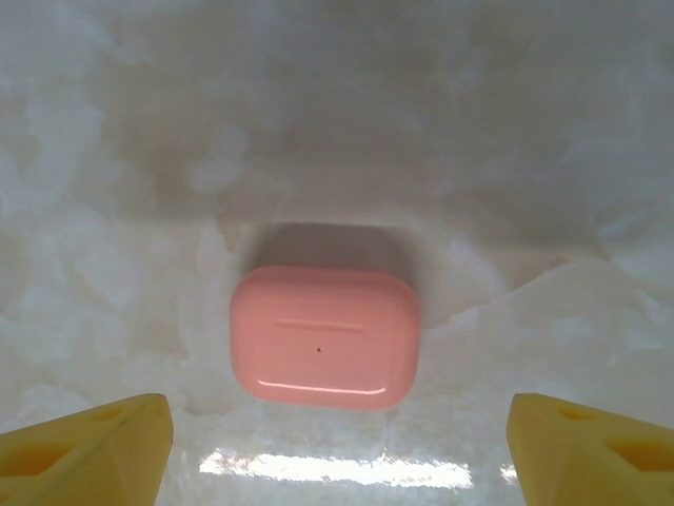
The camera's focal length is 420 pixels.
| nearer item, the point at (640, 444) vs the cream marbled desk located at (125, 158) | the point at (640, 444) |
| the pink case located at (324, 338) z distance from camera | 13 centimetres |
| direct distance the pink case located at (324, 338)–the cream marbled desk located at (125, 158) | 9 centimetres |
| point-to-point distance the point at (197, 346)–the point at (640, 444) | 13 centimetres |
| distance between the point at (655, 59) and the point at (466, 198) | 7 centimetres |
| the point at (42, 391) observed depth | 16 centimetres |
